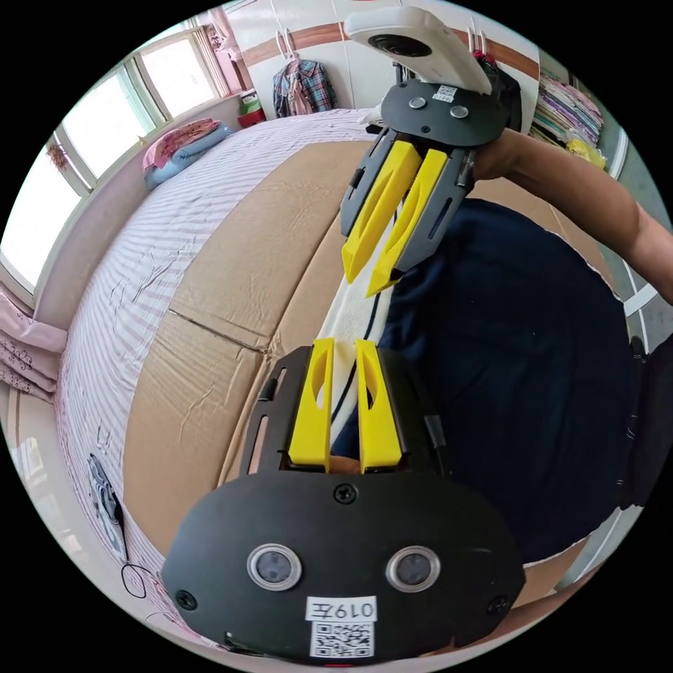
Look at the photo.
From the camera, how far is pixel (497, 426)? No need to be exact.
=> around 8 inches
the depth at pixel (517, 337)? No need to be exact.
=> around 10 inches
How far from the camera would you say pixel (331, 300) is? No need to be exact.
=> around 13 inches
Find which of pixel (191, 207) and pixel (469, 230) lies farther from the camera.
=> pixel (191, 207)
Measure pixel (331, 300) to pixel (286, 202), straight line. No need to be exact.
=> around 14 inches
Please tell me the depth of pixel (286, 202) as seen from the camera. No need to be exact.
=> around 17 inches
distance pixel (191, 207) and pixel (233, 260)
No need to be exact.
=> around 26 inches
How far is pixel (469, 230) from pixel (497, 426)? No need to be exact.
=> around 14 inches
